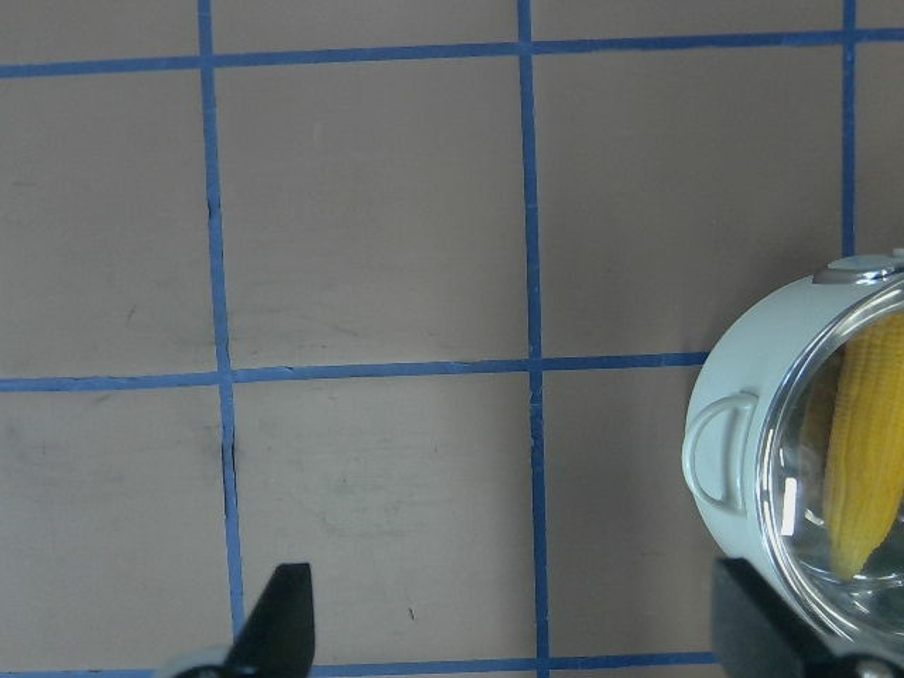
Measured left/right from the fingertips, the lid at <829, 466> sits 243 mm to the right.
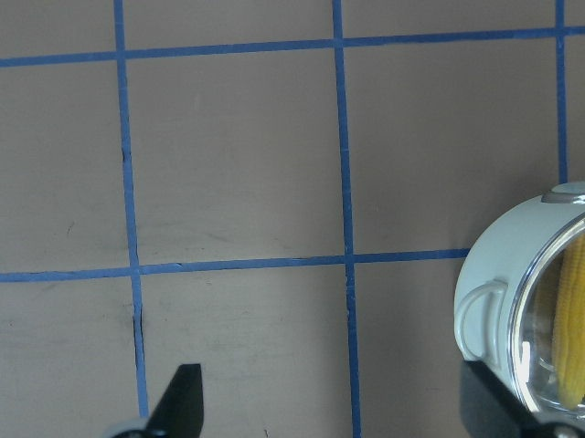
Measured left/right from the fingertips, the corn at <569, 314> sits 247 mm to the right.
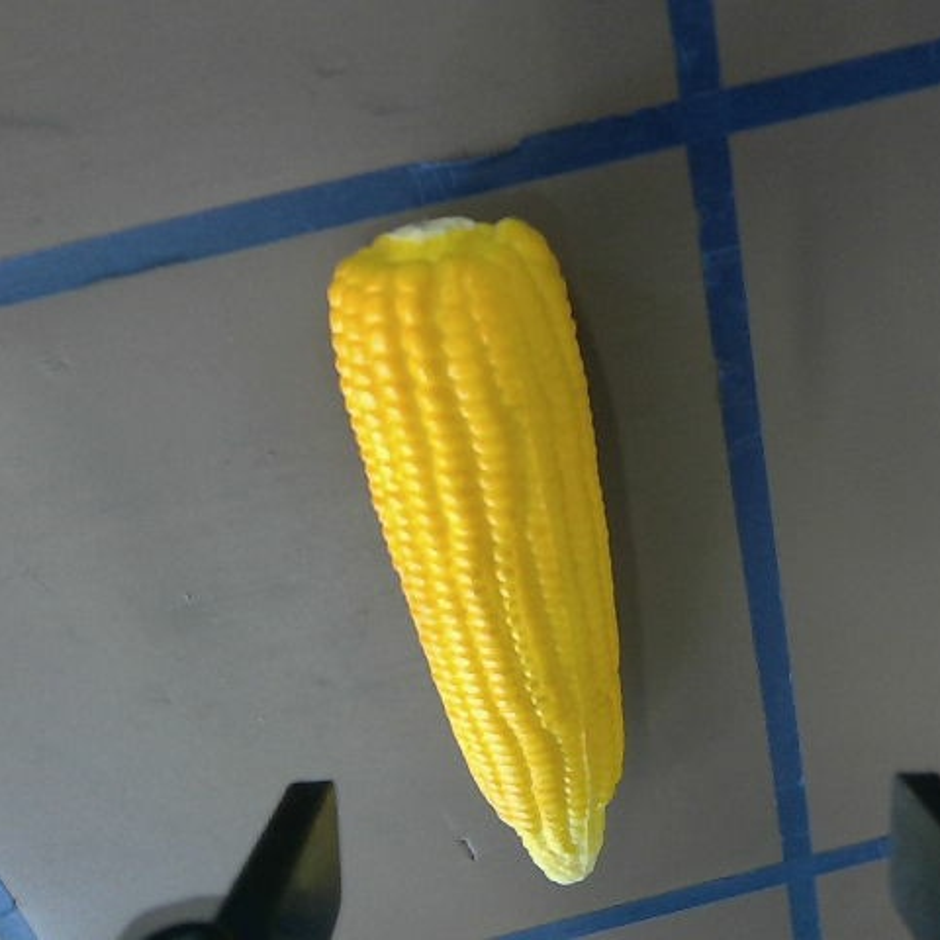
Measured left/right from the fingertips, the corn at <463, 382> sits 26 mm to the left.
